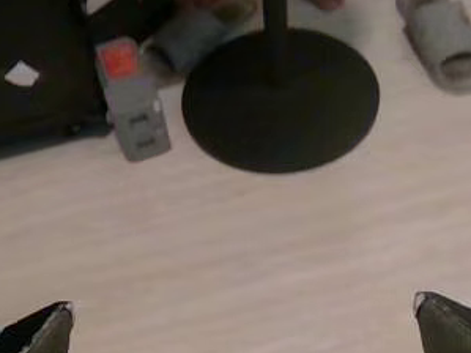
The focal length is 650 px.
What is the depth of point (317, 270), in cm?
89.4
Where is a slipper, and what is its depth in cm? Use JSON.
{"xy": [457, 60], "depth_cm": 105.8}
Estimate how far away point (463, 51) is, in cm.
102.4
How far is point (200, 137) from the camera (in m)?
1.04
